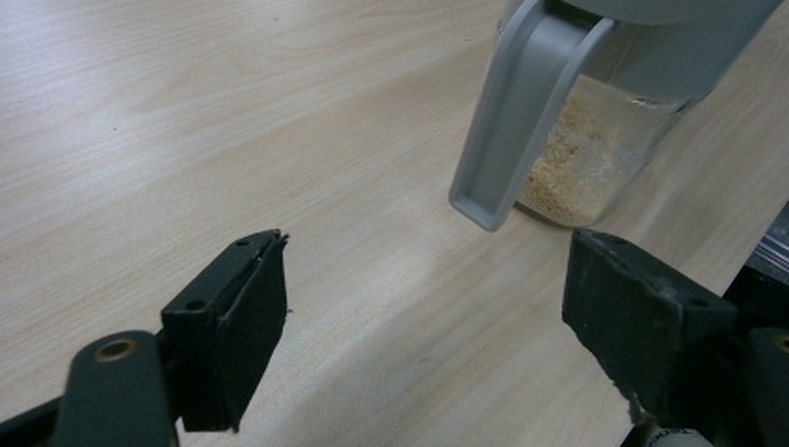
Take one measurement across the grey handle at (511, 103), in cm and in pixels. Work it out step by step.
Physical span ~ 2.2 cm
Opposite edges: (484, 88), (552, 126)
Span in the image = sqrt((552 - 484)**2 + (126 - 88)**2) = 78 px
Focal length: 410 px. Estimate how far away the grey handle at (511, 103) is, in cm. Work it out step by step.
Distance = focal length * physical span / span in the image = 410 * 2.2 / 78 = 11.6 cm
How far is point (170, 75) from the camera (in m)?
0.217
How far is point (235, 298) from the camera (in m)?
0.069
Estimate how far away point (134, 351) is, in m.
0.061
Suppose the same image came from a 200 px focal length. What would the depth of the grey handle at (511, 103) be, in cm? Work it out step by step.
Distance = focal length * physical span / span in the image = 200 * 2.2 / 78 = 5.6 cm
